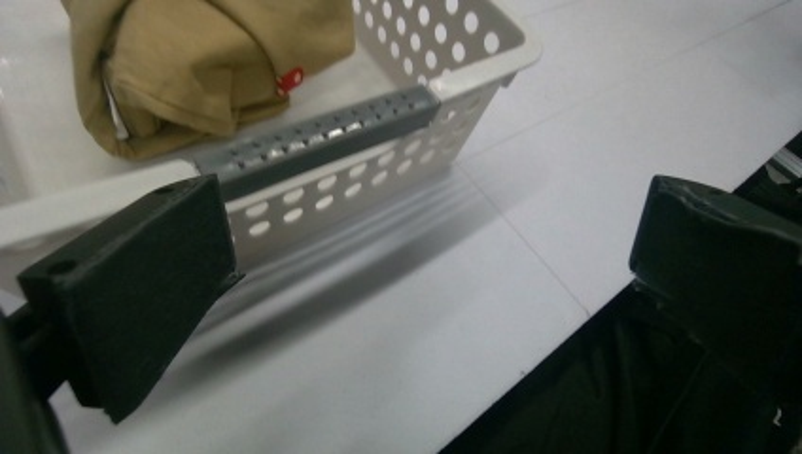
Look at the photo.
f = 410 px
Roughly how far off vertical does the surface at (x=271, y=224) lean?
0 deg
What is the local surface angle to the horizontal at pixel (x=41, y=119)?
1 deg
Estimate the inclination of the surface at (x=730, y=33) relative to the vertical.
90 deg
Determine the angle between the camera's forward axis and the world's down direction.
32 deg
